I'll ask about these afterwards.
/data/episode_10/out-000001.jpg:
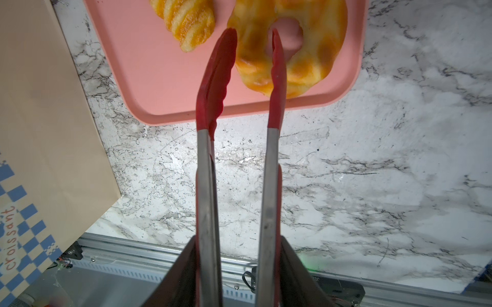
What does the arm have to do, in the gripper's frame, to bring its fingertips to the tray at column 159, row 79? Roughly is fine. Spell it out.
left: nine centimetres, then up: six centimetres, then forward: sixteen centimetres
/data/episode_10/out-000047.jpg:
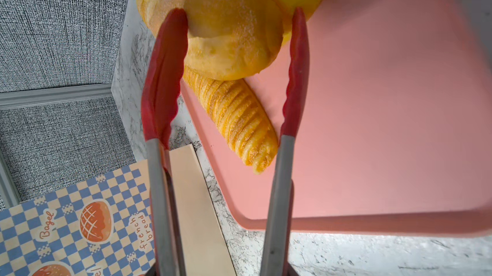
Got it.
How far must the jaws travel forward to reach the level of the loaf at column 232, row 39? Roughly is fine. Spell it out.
seven centimetres
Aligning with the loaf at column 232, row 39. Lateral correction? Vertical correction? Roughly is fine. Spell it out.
right: one centimetre, then up: ten centimetres
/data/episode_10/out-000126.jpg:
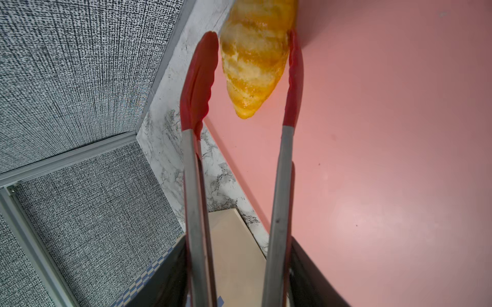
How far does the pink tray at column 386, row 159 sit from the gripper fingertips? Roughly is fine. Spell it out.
fourteen centimetres
